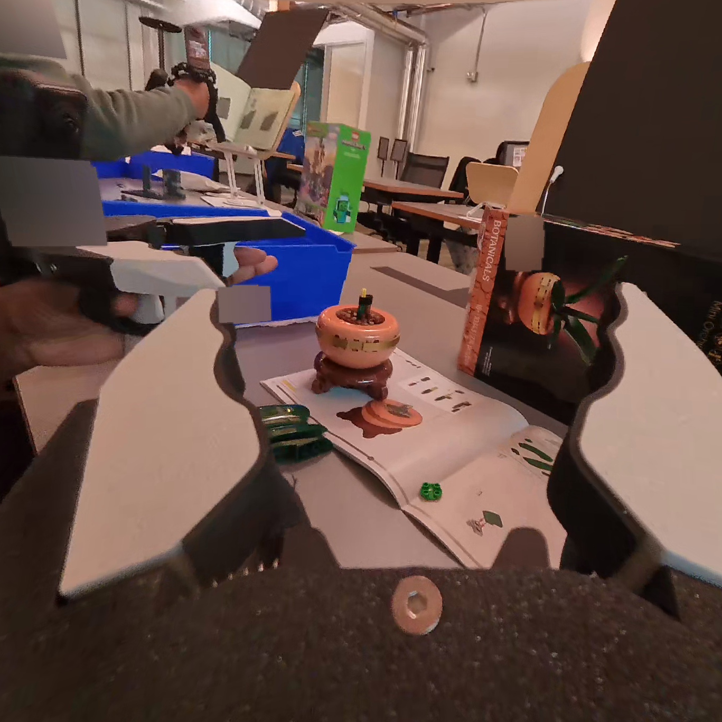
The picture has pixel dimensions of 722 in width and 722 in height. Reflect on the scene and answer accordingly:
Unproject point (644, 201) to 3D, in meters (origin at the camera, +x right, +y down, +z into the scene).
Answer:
(0.311, -0.175, 0.407)

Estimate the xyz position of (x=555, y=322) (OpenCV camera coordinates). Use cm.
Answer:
(19.3, -4.0, 39.3)

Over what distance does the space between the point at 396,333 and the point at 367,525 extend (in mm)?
179

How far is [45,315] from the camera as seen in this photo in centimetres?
28.0

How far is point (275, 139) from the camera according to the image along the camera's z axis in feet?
3.657

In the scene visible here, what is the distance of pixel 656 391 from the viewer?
0.254ft

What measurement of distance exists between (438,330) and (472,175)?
6.172 ft

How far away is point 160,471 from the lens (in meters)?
0.076

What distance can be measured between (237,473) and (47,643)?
0.087 ft

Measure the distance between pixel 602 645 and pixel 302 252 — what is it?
1.674ft

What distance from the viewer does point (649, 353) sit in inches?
3.36

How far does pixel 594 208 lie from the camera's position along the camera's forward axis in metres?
0.447

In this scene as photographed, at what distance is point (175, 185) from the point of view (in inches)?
49.80

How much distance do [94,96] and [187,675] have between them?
96.1 centimetres

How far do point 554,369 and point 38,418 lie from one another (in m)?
0.434

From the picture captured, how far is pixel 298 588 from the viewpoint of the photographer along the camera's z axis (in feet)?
0.183

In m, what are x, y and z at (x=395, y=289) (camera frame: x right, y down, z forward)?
(0.069, -0.137, 0.766)

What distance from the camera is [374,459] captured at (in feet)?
1.092
